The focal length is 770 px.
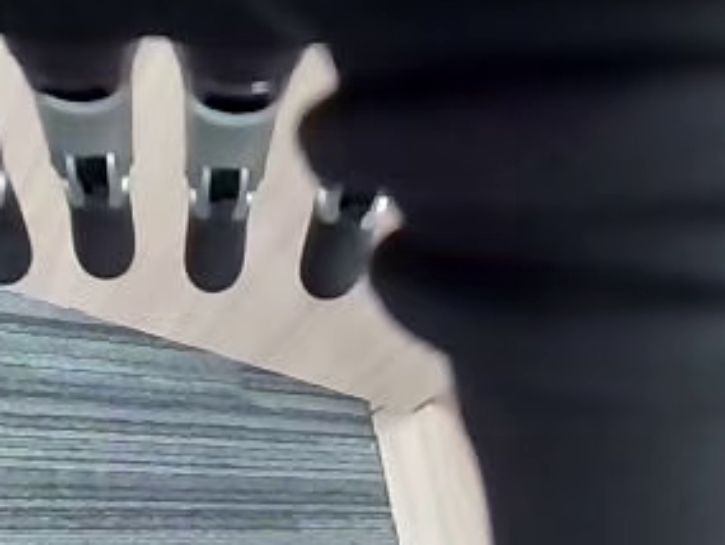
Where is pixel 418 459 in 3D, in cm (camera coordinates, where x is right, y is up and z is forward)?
(4.2, -14.0, 57.9)

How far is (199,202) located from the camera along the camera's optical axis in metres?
0.14

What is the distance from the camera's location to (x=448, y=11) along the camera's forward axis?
0.05m

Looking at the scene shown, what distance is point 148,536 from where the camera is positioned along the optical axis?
46.8 centimetres

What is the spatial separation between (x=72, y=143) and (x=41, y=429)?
0.40 meters

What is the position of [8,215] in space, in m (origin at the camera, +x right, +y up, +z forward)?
(-0.064, 0.011, 0.135)

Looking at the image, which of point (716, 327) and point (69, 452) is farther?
point (69, 452)

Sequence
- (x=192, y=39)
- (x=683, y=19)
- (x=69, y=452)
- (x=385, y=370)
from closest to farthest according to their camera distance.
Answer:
(x=683, y=19) → (x=192, y=39) → (x=69, y=452) → (x=385, y=370)

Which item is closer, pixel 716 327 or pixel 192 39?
pixel 716 327

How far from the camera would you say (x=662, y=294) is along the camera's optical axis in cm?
4.9

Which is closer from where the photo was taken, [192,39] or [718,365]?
[718,365]

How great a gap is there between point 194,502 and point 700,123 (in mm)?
498

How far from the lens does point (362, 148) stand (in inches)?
2.28

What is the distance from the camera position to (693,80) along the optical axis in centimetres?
4.6

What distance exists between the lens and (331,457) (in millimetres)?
583

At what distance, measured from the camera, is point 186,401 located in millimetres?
538

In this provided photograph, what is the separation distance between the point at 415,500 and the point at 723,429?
0.55 m

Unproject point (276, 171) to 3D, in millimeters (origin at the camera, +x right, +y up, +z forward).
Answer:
(-42, 46, 376)

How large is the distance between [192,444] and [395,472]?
0.543ft

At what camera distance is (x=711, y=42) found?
45 mm

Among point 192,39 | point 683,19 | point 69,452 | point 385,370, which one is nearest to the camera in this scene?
point 683,19

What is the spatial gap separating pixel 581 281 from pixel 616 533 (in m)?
0.02

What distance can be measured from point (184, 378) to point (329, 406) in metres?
0.12
